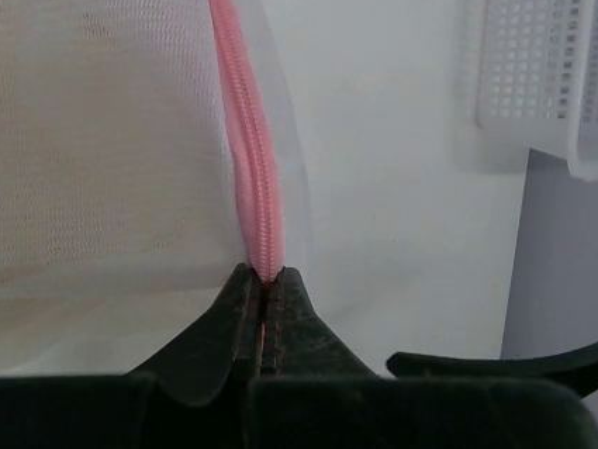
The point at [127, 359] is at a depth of 29.5 centimeters.
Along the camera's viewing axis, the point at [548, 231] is 71.1 centimeters out.
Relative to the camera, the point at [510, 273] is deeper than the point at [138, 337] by 38.7 centimeters.
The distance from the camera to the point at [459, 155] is 53.0 centimeters.
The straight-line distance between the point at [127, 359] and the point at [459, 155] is 36.8 centimeters.
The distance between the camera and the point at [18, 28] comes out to 19.2 centimeters.
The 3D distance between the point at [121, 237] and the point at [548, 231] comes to 64.4 centimeters.
